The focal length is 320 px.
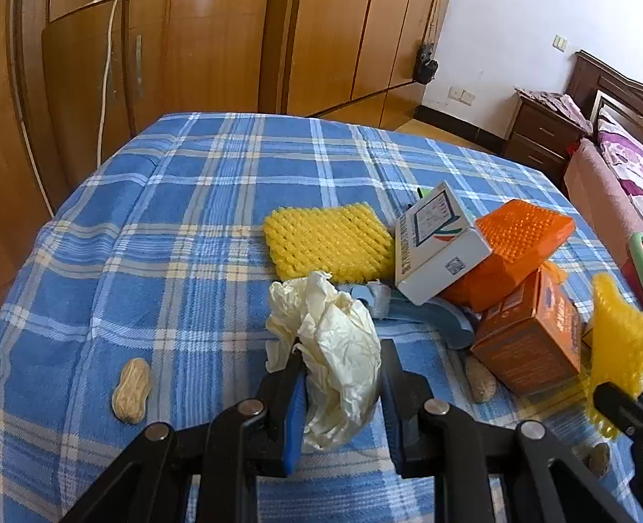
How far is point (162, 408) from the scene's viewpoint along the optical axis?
12.4cm

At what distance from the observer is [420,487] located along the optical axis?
11.1cm

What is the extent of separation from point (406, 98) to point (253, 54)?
1293 millimetres

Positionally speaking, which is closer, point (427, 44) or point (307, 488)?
point (307, 488)

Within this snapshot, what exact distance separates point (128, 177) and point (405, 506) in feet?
1.004

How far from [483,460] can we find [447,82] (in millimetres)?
2322

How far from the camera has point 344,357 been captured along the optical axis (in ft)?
0.317

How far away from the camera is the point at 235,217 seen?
222 mm

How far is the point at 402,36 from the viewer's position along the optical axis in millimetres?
1149

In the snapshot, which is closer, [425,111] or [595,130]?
[595,130]

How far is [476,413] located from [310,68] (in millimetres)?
907

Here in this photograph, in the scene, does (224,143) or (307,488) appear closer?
(307,488)

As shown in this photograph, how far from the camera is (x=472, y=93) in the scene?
5.777 feet

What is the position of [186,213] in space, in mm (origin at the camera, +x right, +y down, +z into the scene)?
(-100, -35, 218)

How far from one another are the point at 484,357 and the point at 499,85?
2.193 metres

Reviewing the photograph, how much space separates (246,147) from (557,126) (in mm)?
1831

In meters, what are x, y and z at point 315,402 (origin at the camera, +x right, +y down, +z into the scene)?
(-0.003, 0.047, 0.099)

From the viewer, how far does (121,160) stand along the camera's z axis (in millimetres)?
255

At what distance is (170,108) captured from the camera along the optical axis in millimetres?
602

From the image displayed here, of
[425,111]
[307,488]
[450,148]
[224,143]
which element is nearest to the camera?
[307,488]

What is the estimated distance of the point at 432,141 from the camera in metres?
0.380

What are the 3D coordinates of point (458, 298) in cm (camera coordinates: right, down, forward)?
(7.7, 2.1, 16.5)

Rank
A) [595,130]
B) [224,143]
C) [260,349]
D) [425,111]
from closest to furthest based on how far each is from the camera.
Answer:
[260,349], [224,143], [595,130], [425,111]
